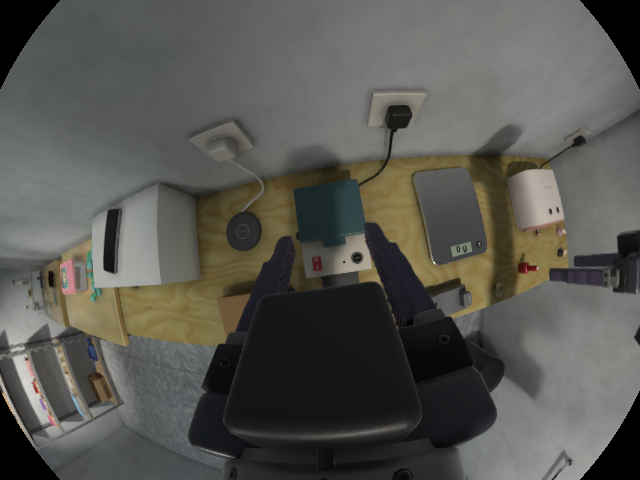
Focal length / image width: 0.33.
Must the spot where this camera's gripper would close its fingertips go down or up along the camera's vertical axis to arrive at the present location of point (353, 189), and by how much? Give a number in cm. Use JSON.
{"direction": "up", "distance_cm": 8.9}

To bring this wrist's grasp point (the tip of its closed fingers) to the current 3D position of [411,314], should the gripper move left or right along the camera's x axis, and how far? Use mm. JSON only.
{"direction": "right", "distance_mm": 29}

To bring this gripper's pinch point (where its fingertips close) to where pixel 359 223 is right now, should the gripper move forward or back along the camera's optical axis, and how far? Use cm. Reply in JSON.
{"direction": "forward", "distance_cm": 19.7}

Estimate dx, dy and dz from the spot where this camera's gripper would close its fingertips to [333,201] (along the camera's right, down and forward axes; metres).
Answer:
(0.017, -0.067, 0.205)

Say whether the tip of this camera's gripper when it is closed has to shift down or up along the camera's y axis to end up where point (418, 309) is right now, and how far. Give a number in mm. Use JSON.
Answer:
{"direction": "down", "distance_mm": 28}

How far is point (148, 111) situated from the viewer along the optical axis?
0.177m

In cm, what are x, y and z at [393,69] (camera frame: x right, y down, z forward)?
(9.1, -21.2, 19.4)

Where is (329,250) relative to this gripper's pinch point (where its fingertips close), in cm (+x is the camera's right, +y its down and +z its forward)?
(1.0, 2.0, 21.1)

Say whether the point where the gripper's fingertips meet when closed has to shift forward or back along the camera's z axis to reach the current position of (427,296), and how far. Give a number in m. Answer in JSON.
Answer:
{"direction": "back", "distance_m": 0.088}

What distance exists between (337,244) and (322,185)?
11.0 centimetres

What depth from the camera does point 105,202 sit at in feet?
1.164

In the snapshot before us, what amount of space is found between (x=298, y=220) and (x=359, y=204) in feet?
0.367

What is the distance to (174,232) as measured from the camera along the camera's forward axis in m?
0.413

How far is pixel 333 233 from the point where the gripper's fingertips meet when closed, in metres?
0.201

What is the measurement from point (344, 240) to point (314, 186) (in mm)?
112

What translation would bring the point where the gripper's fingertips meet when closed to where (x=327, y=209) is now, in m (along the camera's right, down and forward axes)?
(0.006, -0.053, 0.205)

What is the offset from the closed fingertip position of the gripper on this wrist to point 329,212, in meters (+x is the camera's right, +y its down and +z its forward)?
(0.010, -0.047, 0.204)

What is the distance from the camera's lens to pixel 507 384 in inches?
26.69

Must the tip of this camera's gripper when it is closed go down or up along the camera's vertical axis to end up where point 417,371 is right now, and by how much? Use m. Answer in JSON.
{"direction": "down", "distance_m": 0.035}

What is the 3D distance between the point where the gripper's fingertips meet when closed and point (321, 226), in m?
0.205
